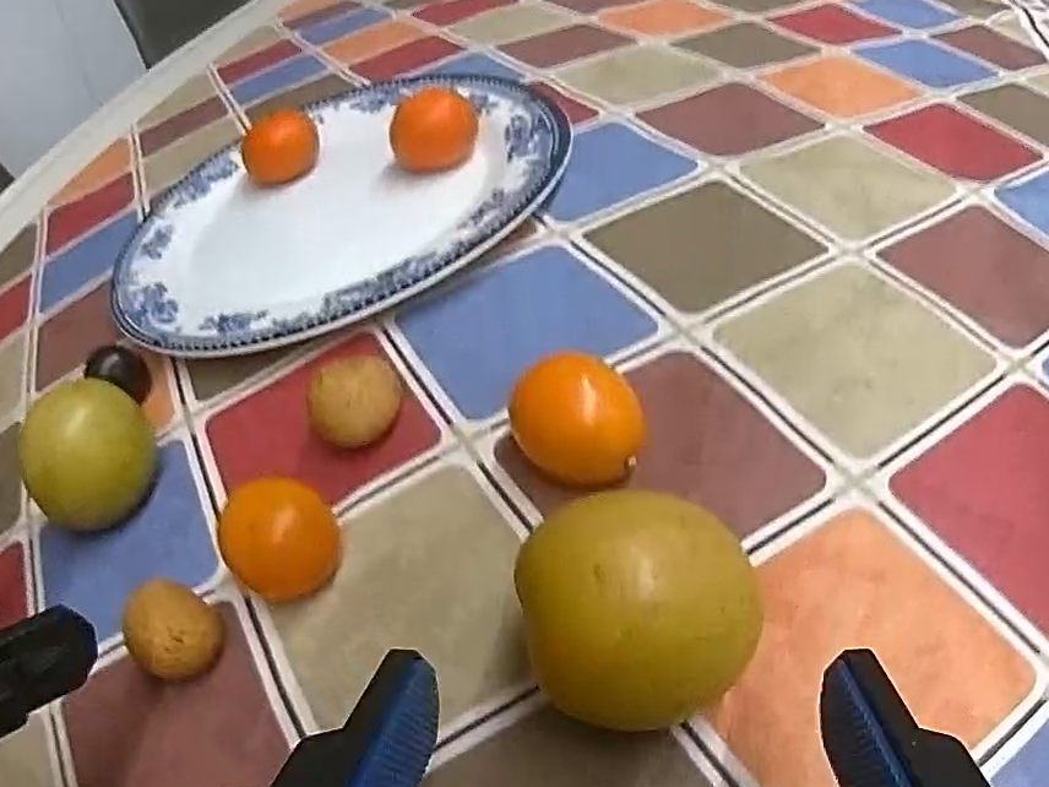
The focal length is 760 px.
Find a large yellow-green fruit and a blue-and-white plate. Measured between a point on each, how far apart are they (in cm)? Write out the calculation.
Large yellow-green fruit: at (634, 586), depth ~ 13.2 cm
Blue-and-white plate: at (233, 265), depth ~ 28.4 cm
Gap in the image plane ~ 20.0 cm
Depth gap = 28.4 - 13.2 = 15.2 cm
Total distance = sqrt(gap in the image plane**2 + depth gap**2) = sqrt(20.0**2 + 15.2**2) = 25.1 cm
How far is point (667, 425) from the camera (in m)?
0.211
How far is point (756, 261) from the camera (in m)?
0.256
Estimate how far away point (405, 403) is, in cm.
22.5
